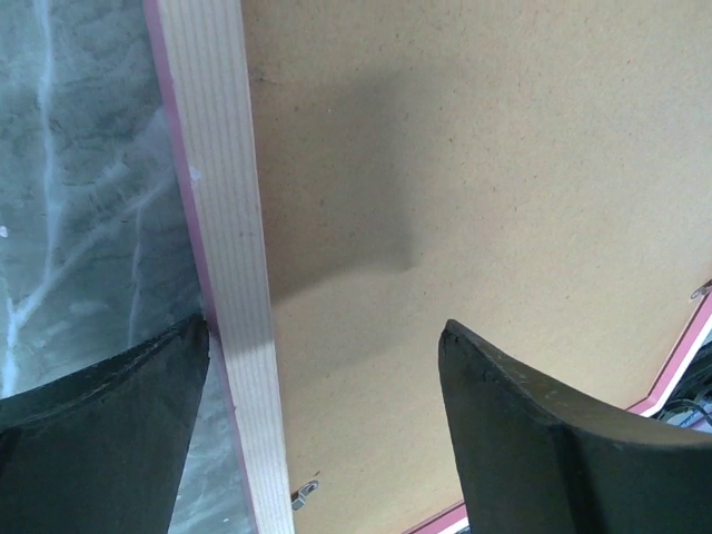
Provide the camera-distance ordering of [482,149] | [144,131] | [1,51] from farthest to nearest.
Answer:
[482,149] → [144,131] → [1,51]

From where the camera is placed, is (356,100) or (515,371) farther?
(356,100)

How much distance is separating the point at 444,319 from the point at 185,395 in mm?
116

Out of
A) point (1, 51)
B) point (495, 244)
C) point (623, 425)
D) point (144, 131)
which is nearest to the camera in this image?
point (623, 425)

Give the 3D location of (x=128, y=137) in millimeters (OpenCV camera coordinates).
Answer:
(-54, -31, 111)

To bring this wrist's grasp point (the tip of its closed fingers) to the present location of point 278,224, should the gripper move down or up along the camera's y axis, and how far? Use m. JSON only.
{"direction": "up", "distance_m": 0.031}

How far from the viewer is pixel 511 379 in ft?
0.311

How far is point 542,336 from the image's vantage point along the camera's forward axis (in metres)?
0.257

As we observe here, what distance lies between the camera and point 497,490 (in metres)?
0.093

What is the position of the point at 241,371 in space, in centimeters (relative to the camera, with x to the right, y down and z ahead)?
(-3.7, 3.3, 15.3)

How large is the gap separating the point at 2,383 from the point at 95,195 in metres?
0.061

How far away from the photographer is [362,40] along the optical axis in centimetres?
12.0

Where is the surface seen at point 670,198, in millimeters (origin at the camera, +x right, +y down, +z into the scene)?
(155, -34, 239)

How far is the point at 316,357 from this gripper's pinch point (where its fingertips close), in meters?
0.033

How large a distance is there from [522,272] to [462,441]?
0.368ft

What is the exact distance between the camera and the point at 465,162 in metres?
0.161

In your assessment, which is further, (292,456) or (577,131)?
(292,456)

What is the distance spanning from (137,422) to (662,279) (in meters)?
0.299

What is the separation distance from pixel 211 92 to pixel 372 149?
52 mm

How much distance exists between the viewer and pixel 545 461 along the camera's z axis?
7.2 centimetres

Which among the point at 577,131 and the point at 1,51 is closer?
the point at 1,51

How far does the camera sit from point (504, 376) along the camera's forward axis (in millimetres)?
96

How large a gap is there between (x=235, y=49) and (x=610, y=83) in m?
0.137

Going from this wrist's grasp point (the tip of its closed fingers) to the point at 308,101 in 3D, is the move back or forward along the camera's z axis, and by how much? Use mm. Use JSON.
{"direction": "back", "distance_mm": 26}

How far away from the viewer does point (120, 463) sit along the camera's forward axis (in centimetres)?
8.9

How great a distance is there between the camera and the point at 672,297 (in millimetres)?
313

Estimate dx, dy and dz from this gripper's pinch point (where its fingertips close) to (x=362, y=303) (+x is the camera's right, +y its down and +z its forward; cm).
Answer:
(1.2, -0.5, 2.5)
